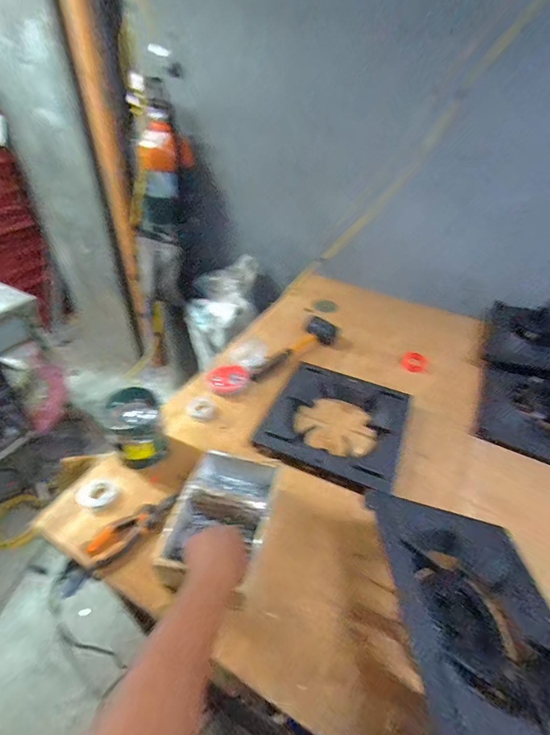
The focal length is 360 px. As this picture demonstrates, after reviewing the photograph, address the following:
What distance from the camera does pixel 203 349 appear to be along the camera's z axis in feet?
5.232

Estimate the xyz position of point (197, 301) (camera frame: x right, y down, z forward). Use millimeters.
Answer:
(-325, -278, 1523)

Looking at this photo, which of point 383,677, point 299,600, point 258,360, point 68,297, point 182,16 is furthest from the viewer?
point 68,297

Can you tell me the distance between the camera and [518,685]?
1.449ft

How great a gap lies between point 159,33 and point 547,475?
1.683 m

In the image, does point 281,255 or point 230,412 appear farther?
point 281,255

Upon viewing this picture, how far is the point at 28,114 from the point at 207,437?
1720 mm

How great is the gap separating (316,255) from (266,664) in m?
1.311

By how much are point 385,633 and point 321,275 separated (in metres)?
1.313

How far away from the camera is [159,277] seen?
1544 mm

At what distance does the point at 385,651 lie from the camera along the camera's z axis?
1.701 feet

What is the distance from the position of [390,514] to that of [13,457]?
5.229 ft

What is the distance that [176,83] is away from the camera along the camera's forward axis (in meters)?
1.287

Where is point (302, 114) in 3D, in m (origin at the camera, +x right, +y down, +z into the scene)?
(0.081, -0.753, 1.089)

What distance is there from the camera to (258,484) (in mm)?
705

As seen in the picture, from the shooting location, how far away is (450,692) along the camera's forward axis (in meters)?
0.418

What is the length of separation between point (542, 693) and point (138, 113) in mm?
1713

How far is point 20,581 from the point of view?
1442mm

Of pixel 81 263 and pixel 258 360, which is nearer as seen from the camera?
pixel 258 360

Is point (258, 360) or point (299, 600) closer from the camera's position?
point (299, 600)

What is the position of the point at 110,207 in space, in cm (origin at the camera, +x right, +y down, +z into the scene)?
(-75.0, -72.9, 165.6)

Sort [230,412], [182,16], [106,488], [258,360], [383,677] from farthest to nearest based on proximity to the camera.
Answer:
[182,16]
[258,360]
[230,412]
[106,488]
[383,677]

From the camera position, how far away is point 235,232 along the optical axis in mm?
1525
